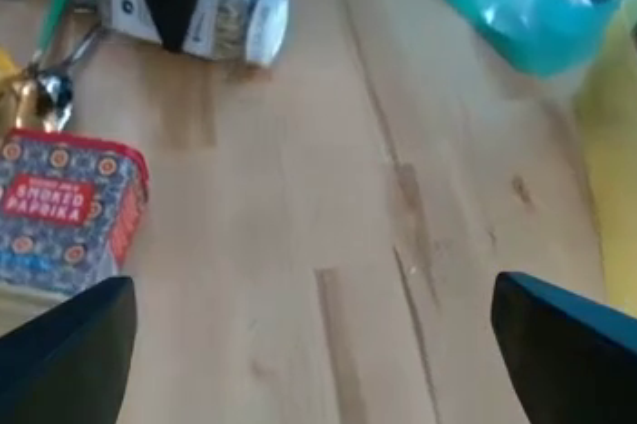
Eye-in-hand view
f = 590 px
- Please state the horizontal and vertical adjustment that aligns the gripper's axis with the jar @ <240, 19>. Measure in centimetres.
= left 3; up 4
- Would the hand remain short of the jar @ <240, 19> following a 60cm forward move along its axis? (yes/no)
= No.
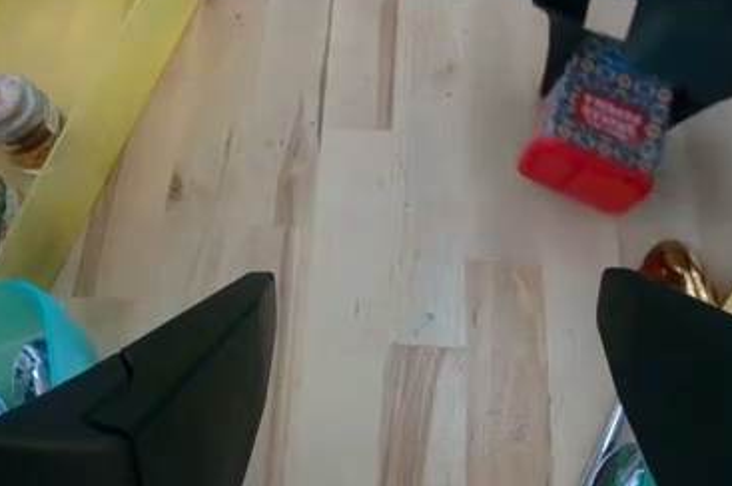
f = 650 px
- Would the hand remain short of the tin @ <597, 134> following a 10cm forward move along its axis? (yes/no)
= Yes.
